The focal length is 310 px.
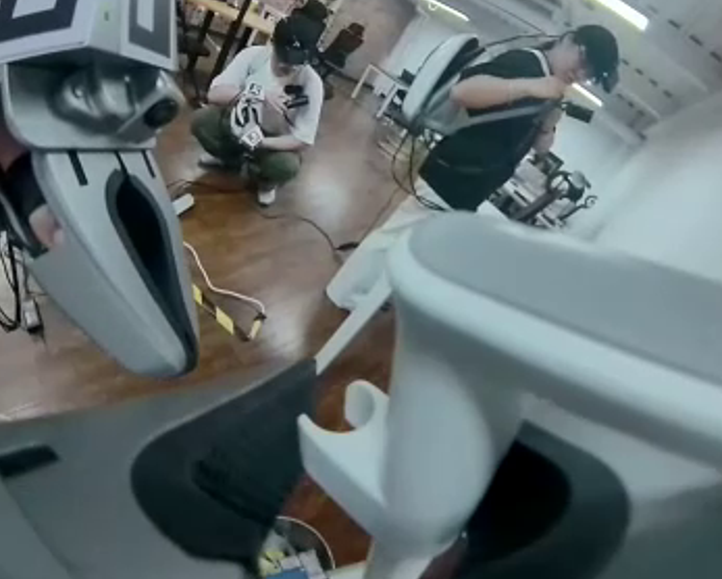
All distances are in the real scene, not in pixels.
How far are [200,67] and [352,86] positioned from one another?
3152mm

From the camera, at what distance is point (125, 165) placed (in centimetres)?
12.7

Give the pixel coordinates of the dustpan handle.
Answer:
(433,386)

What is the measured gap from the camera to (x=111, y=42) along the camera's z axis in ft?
0.24

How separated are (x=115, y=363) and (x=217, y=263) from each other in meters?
0.62

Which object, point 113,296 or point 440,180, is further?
point 440,180

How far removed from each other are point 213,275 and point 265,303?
25.7 cm

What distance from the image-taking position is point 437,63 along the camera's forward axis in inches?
37.61

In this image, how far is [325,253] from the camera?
1.85 m

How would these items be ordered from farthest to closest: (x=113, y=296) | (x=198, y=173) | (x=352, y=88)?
(x=352, y=88)
(x=198, y=173)
(x=113, y=296)

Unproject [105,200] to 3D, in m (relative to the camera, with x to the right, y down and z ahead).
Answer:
(-0.109, -0.032, 0.110)

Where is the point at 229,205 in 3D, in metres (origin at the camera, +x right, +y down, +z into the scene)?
(-0.742, -0.447, 1.646)

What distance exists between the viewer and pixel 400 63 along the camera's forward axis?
4.45 metres

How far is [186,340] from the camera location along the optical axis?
145mm

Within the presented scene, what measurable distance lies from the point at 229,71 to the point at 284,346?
128.5 cm

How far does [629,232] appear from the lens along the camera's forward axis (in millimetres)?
2050

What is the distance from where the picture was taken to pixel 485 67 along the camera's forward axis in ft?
2.80

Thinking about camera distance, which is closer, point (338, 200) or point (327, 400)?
point (327, 400)
